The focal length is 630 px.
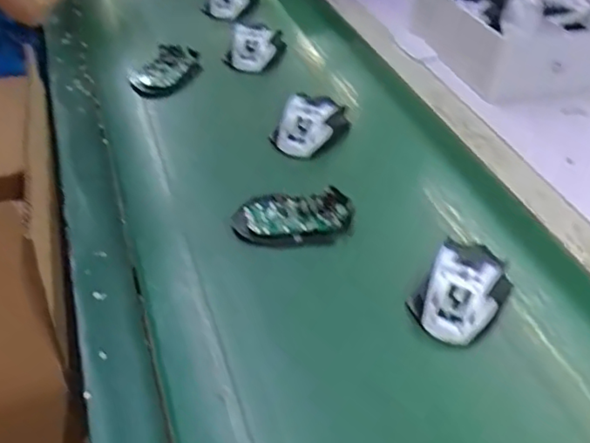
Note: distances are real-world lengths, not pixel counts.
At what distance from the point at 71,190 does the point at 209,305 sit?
200 millimetres

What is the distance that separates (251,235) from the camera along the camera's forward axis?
59.5 centimetres

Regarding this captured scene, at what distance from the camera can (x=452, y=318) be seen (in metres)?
0.52

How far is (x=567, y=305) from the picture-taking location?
1.823 feet

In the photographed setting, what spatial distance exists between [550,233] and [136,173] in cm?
43.8

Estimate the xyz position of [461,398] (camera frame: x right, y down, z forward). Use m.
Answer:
(0.129, 0.138, 0.487)

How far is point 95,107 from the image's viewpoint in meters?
0.76

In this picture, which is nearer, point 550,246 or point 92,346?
point 92,346

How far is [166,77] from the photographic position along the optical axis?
32.11 inches

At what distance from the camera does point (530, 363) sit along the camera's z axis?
20.00 inches

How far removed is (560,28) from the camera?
2.764 feet

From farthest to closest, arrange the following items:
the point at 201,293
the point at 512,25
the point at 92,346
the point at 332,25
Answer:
1. the point at 332,25
2. the point at 512,25
3. the point at 201,293
4. the point at 92,346

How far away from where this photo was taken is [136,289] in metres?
0.55

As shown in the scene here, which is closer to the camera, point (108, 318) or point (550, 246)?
point (108, 318)

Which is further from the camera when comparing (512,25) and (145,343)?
(512,25)

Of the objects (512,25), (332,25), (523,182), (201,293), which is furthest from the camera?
(332,25)

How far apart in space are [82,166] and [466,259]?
40.2cm

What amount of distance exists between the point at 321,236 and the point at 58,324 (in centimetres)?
25.1

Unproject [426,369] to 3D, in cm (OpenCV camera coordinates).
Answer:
(10.5, 11.8, 50.1)

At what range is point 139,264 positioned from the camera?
0.58 metres

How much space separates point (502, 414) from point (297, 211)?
263 mm

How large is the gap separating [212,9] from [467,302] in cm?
67.7

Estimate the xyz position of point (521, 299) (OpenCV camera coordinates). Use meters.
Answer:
(0.199, 0.069, 0.553)
